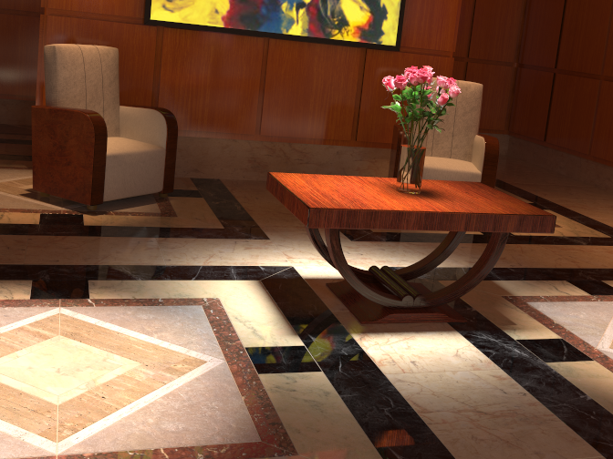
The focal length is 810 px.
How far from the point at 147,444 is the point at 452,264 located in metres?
2.56

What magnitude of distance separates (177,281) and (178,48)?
2615 millimetres

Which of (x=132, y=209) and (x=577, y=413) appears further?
(x=132, y=209)

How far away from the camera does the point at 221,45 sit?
6008 millimetres

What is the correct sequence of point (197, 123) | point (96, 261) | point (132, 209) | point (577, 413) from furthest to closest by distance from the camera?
point (197, 123) > point (132, 209) > point (96, 261) > point (577, 413)

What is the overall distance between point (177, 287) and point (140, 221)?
3.84 feet

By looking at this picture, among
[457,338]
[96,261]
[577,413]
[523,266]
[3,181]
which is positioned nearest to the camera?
[577,413]

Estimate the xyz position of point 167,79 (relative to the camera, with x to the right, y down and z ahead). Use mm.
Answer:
(-1030, -1112, 5971)

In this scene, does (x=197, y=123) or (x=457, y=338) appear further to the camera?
(x=197, y=123)

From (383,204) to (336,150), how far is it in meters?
3.12

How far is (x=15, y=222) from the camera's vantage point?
4580mm

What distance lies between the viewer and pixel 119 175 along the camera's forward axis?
16.6ft

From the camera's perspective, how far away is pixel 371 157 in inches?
261

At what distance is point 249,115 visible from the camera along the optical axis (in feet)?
20.4

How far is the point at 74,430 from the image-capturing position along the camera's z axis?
2495 mm

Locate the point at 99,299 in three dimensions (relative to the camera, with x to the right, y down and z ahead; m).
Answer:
(-0.88, 0.29, 3.56)

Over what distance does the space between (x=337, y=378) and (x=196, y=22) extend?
3632 millimetres

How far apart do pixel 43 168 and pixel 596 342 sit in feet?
11.1

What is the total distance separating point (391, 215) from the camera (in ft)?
11.0

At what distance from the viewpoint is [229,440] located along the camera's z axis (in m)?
2.52

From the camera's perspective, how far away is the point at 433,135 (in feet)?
19.9

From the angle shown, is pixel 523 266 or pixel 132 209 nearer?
pixel 523 266

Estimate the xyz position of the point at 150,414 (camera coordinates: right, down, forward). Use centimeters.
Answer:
(-48, 57, 262)
